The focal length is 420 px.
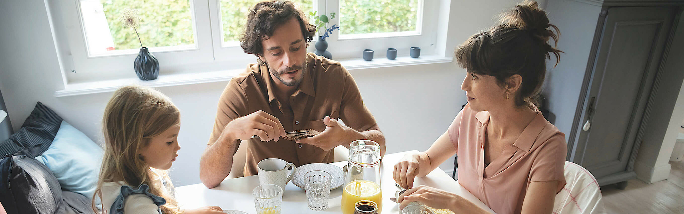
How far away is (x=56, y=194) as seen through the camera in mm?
1562

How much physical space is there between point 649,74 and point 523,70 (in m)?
1.75

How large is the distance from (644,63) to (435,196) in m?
1.96

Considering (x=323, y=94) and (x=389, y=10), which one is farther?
(x=389, y=10)

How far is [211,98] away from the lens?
88.3 inches

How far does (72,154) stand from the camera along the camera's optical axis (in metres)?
1.79

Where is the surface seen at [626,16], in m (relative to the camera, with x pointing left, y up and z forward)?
(-1.46, 0.47, 2.15)

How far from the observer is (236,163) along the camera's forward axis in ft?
5.46

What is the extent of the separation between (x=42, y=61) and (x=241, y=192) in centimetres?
132

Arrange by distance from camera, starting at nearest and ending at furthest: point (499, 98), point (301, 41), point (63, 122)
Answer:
point (499, 98)
point (301, 41)
point (63, 122)

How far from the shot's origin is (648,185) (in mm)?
2713

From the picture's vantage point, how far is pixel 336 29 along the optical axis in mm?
2457

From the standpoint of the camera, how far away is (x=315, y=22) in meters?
2.31

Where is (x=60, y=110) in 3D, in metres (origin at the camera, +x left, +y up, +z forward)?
(1.34, -0.02, 1.99)

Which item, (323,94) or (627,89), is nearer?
(323,94)

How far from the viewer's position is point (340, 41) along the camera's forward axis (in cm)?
249

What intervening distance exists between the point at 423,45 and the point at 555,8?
79 centimetres

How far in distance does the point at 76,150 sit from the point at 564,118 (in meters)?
2.57

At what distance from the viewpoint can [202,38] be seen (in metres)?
2.23

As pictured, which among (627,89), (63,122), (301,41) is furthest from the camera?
(627,89)

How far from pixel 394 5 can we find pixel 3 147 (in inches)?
79.5

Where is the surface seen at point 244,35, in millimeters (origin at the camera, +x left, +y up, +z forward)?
(382, 281, 1630)
